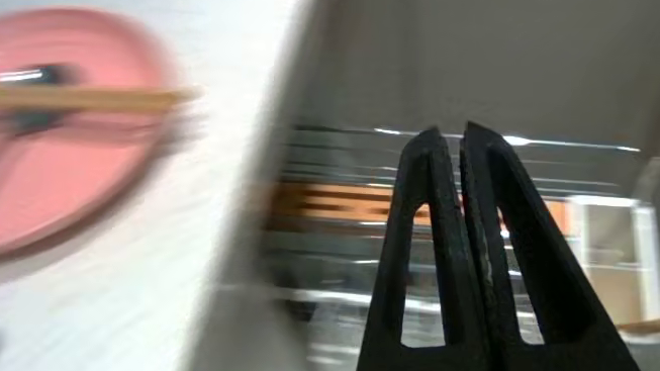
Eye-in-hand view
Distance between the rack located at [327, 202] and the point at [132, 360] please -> Approx. 407 millimeters
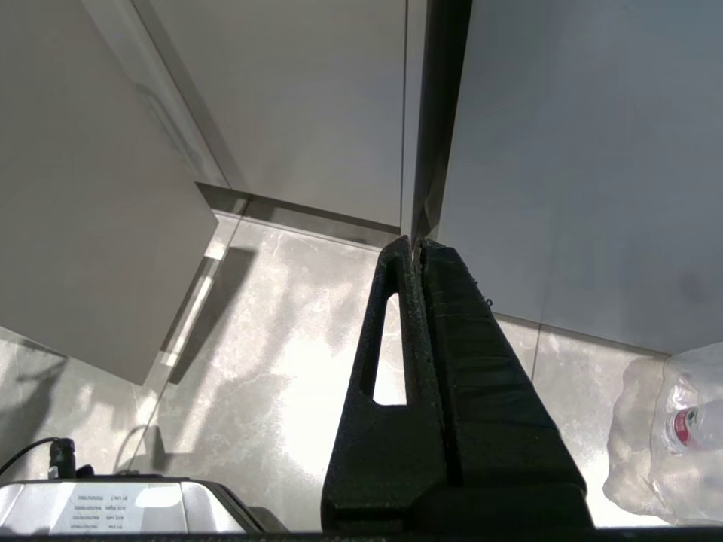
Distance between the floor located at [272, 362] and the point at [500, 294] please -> Approx. 395 millimeters
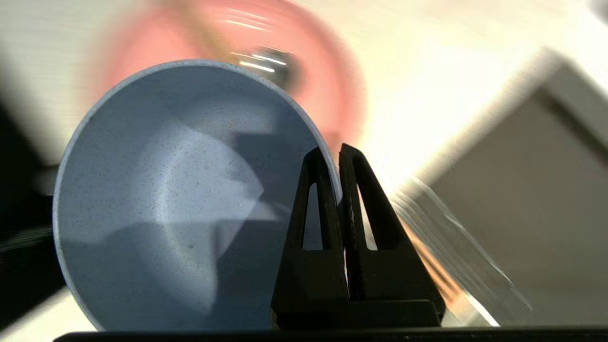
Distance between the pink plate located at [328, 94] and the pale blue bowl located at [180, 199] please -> Approx. 159 millimeters
